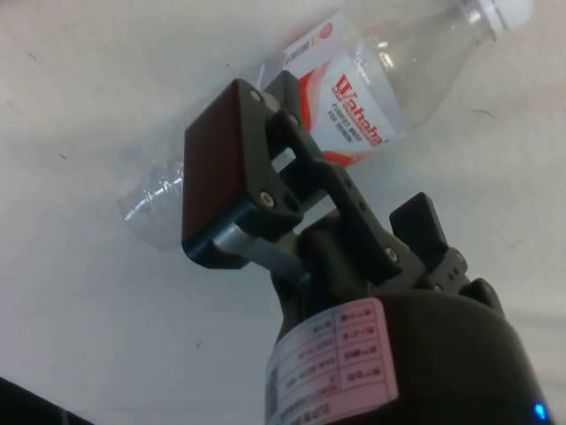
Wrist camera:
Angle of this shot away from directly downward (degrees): 47 degrees
